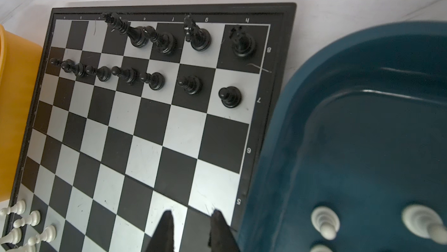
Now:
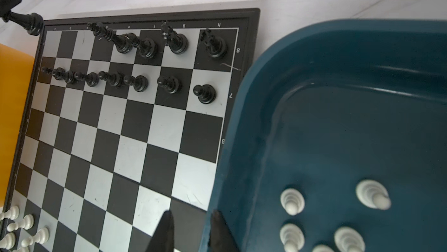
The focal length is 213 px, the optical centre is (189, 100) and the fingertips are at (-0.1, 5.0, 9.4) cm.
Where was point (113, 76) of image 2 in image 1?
[126, 71]
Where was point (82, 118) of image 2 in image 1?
[92, 114]
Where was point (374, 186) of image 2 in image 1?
[427, 214]
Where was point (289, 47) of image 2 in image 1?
[346, 51]
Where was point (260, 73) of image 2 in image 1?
[307, 78]
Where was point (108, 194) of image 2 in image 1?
[119, 197]
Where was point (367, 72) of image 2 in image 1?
[426, 82]
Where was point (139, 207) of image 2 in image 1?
[152, 214]
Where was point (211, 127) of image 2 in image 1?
[235, 134]
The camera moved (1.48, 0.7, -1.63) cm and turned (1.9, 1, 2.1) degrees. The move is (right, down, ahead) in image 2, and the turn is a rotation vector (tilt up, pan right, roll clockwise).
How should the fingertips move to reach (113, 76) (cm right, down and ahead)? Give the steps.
Match in image 1: (126, 71)
Lens distortion: small
Without the rotation = (126, 71) rotated by (-1.9, -1, -2.1) degrees = (121, 80)
Disparity in x = 121 − 113 = 8 px, too small to triangulate
Depth ≈ 22.4 cm
Right of the camera = (x − centre x) × depth ÷ focal length = (113 − 189) × 22.4 ÷ 213 = -8.0 cm
Down from the camera = (y − centre y) × depth ÷ focal length = (76 − 100) × 22.4 ÷ 213 = -2.5 cm
Offset = (right, down, depth) − fingertips = (-8.0, -2.5, 22.4) − (-0.1, 5.0, 9.4) = (-7.9, -7.5, 13.0) cm
Would the fingertips close on that exact spot? no
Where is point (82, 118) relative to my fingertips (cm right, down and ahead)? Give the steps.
Match in image 1: (92, 114)
Lens distortion: small
Without the rotation = (92, 114) rotated by (-1.9, -1, -2.1) degrees = (88, 125)
Disparity in y = 125 − 118 = 7 px, too small to triangulate
Depth ≈ 25.2 cm
Right of the camera = (x − centre x) × depth ÷ focal length = (82 − 189) × 25.2 ÷ 213 = -12.7 cm
Down from the camera = (y − centre y) × depth ÷ focal length = (118 − 100) × 25.2 ÷ 213 = 2.1 cm
Offset = (right, down, depth) − fingertips = (-12.7, 2.1, 25.2) − (-0.1, 5.0, 9.4) = (-12.6, -2.9, 15.8) cm
Would the fingertips close on that exact spot? no
